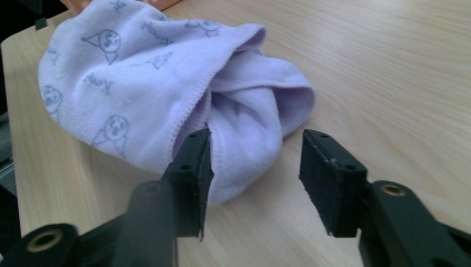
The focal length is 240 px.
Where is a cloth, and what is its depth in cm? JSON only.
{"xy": [138, 83], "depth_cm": 14.5}
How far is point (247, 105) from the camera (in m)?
0.15
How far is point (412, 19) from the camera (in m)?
0.26
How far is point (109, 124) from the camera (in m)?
0.15
